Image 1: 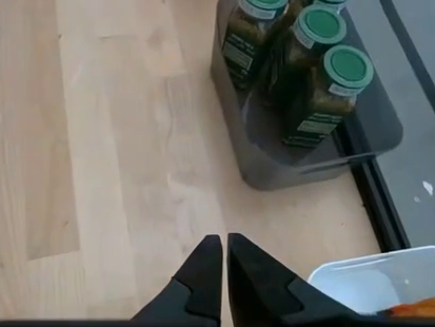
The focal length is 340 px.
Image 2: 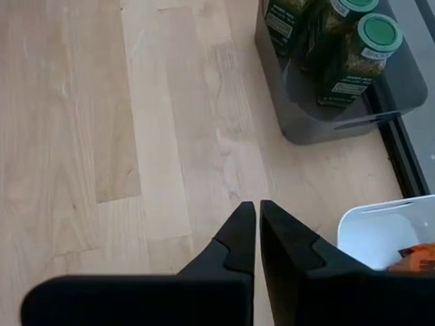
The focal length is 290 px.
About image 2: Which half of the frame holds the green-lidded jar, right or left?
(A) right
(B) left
(A)
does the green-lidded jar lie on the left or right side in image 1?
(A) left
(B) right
(B)
